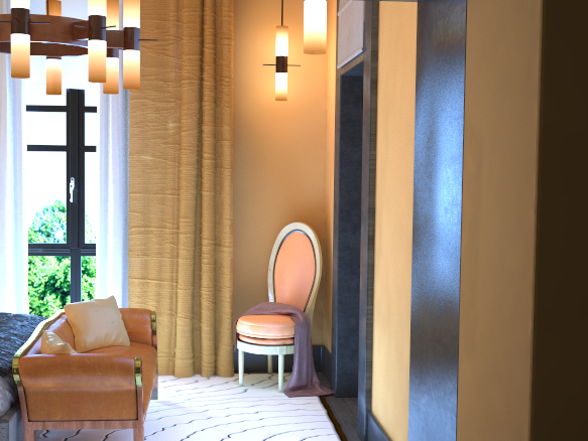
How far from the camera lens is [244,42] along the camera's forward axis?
664 cm

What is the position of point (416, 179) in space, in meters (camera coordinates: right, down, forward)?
(0.42, -0.14, 3.05)

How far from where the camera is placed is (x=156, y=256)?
21.4 feet

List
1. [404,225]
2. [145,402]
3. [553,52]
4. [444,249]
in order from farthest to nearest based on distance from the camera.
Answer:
1. [145,402]
2. [404,225]
3. [444,249]
4. [553,52]

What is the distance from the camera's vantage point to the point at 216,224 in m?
6.55

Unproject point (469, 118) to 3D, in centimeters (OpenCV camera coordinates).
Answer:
(48, -28, 246)

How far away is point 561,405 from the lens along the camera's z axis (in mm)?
2000

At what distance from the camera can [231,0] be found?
21.1 feet

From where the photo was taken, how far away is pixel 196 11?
6.37 metres

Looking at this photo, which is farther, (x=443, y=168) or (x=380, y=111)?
(x=380, y=111)

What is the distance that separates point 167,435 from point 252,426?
517 millimetres

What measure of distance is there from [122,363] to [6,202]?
2.50 metres

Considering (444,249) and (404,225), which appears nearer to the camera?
(444,249)

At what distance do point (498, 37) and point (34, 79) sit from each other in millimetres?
5151

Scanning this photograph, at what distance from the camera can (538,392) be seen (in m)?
1.99

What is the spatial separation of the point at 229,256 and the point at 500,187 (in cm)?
443

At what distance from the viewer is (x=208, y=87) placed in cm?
641

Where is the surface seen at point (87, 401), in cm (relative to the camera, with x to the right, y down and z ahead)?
(-101, 89, 437)

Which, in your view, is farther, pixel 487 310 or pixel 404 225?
pixel 404 225

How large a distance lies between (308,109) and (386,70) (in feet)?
6.96

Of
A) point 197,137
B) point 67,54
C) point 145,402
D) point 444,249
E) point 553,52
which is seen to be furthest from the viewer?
point 197,137

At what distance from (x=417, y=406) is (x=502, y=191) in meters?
1.09

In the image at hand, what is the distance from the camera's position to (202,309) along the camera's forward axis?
652 cm
